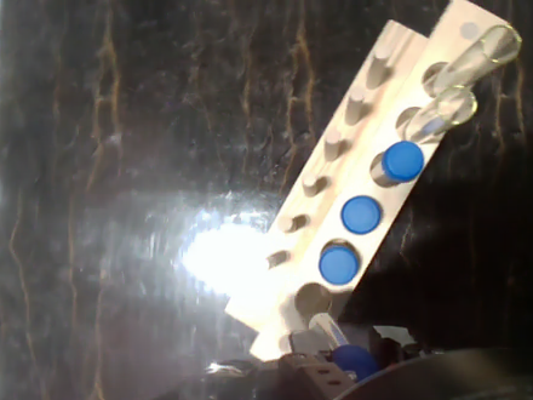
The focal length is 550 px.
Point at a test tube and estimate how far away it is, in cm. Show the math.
Position in the image: (494, 49)
Edge pixels: (463, 51), (484, 75)
Size in the image = √((484 - 463)² + (75 - 51)²) = 32 px
True size ≈ 1.5 cm
Depth = focal length × true size / size in the image = 550 × 1.5 / 32 = 25.8 cm
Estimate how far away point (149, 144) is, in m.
0.41
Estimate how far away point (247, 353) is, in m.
0.40
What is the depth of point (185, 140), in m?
0.41
